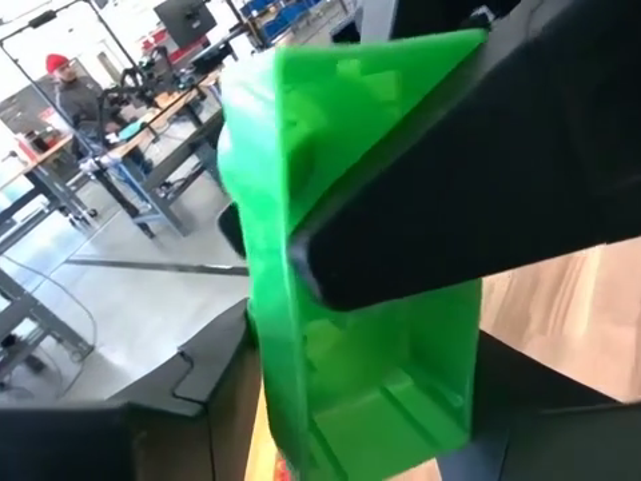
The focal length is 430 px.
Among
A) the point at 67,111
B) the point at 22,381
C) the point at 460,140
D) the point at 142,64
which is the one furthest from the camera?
the point at 142,64

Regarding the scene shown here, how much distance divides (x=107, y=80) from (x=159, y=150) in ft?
2.762

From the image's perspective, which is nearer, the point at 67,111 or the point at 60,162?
the point at 67,111

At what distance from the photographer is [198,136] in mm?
3280

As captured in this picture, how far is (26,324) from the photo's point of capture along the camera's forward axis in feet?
9.522

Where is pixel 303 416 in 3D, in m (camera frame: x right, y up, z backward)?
(-0.003, -0.029, -0.071)

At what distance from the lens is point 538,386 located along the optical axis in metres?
0.065

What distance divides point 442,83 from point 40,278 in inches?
173.97

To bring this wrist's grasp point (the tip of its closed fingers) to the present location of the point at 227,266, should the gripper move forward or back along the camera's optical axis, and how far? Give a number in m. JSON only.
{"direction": "forward", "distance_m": 2.644}

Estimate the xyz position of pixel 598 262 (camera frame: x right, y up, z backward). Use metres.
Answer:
(0.275, -0.022, -0.439)

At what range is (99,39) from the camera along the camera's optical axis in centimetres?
378.6

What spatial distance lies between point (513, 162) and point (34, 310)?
3262mm

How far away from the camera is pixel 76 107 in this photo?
3.291 m

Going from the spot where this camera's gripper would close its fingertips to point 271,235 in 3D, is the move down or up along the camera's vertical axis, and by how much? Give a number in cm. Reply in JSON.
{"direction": "up", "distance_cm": 2.1}

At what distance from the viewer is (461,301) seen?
7.0cm

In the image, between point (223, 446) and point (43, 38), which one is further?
point (43, 38)

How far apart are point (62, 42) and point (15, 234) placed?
5.790 feet

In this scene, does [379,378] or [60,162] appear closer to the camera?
[379,378]

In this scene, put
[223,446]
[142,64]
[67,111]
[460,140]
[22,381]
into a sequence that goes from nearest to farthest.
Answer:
[460,140]
[223,446]
[22,381]
[67,111]
[142,64]

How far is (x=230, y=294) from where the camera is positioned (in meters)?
2.460

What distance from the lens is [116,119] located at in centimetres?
329.5

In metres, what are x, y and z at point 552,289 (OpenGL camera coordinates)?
(0.231, -0.049, -0.441)

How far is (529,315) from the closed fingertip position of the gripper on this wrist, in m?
0.382

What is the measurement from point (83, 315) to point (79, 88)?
178.3cm

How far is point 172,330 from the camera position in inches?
97.36

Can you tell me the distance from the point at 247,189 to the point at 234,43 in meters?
4.254

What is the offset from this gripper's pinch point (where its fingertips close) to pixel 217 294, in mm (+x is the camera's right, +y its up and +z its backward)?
(-621, -301, -2428)
